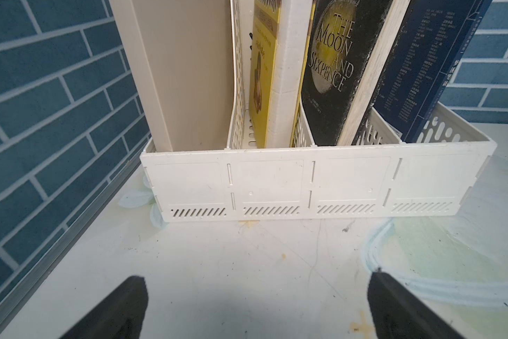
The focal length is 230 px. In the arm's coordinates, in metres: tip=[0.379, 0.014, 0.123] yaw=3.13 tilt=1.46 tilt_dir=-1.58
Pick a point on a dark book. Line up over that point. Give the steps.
Dark book: pixel (444, 19)
Going straight down, the gripper lands: below the picture
Offset right in the picture ≈ 0.200 m
Offset up in the picture ≈ 0.224 m
Picture right, in the arm's axes = (cos(yaw), sin(yaw)) = (cos(3.13), sin(3.13)) = (-1.000, 0.012)
Picture up, in the arm's axes = (-sin(yaw), cos(yaw)) = (-0.012, -1.000)
Move = offset right × picture right + offset up × picture up = 0.200 × (-1.000, 0.012) + 0.224 × (-0.012, -1.000) = (-0.203, -0.222) m
Target = tip + move = (0.379, 0.014) + (-0.203, -0.222) = (0.176, -0.208) m
Distance to move = √((-0.203)² + (-0.222)²) = 0.301 m
Already lined up (within 0.02 m)? 0.301 ≥ 0.02, so no
